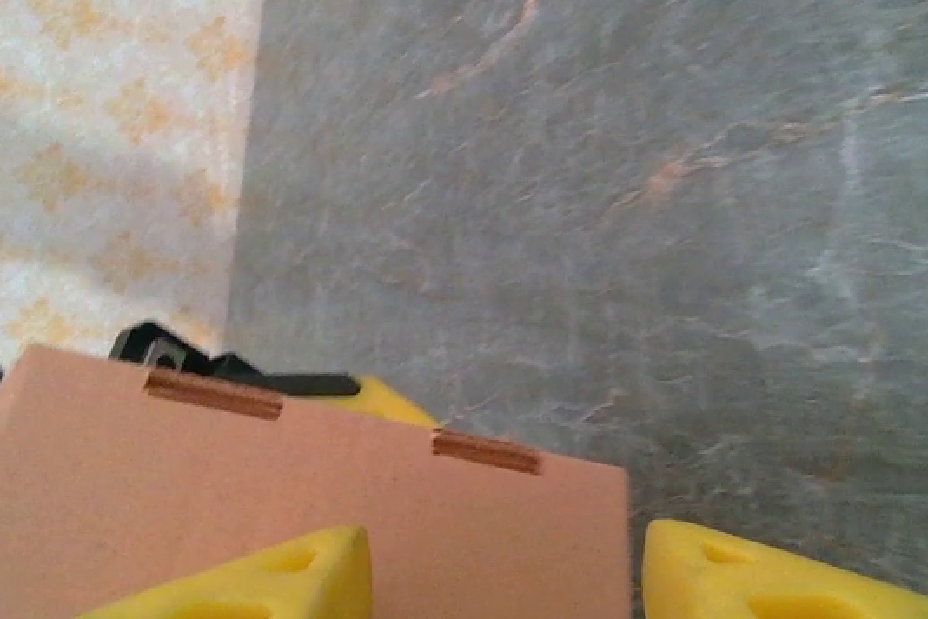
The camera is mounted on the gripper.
| gripper centering move for the cardboard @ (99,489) | left: 6 cm; up: 1 cm |
